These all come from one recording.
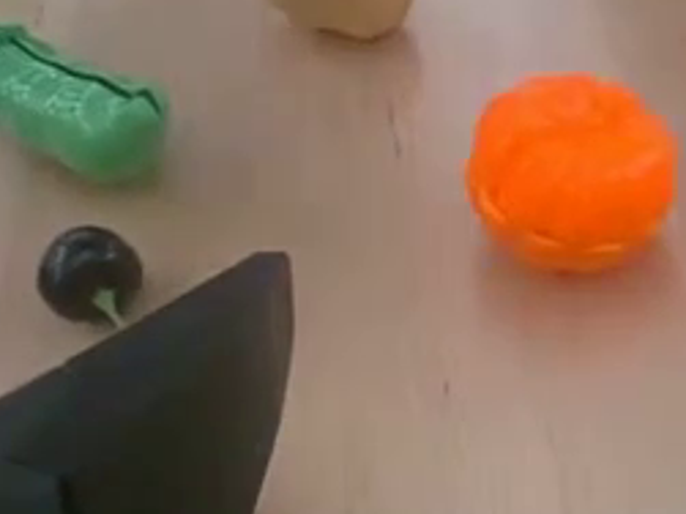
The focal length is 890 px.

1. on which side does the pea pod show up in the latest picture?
left
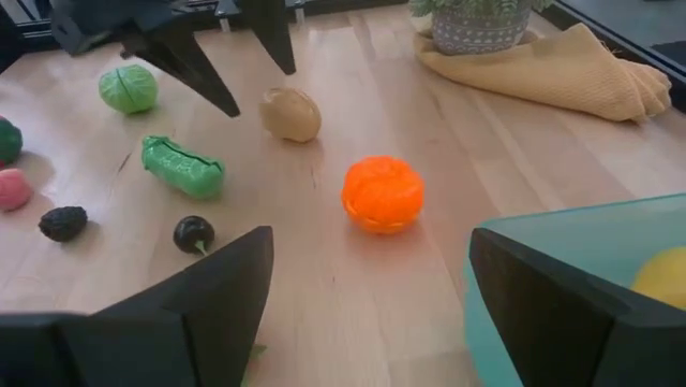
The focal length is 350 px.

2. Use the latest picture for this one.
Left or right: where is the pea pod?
left
